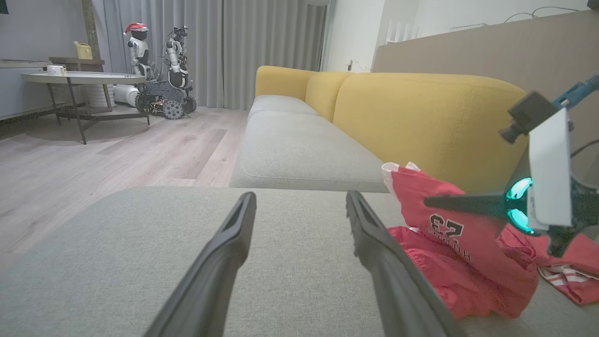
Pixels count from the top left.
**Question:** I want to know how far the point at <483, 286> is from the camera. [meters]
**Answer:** 0.249 m.

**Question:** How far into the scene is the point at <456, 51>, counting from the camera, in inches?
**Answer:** 40.0 in.

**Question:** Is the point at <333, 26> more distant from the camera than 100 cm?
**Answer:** Yes.

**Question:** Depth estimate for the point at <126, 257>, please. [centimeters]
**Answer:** 29.0 cm.

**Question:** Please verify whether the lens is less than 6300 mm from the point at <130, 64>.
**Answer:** Yes.

